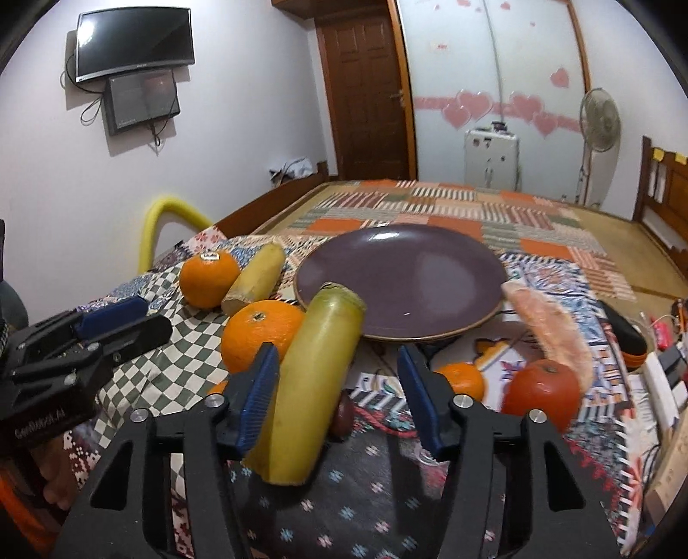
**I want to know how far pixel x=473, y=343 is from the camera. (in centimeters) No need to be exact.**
18 centimeters.

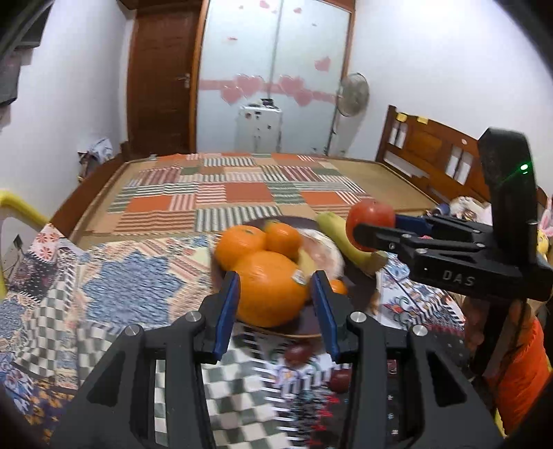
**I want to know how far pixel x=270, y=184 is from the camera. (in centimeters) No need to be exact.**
93 centimeters.

